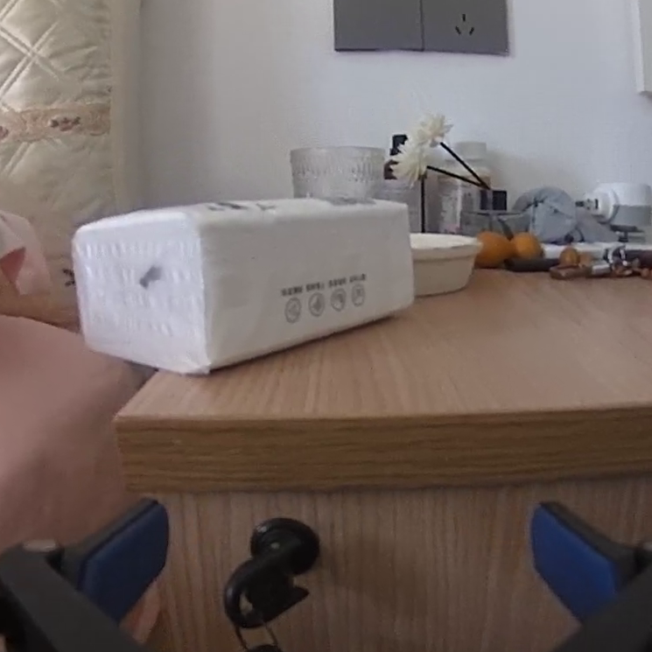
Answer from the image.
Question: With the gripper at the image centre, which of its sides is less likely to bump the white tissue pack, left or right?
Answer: Right.

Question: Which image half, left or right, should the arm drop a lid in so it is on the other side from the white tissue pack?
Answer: Right.

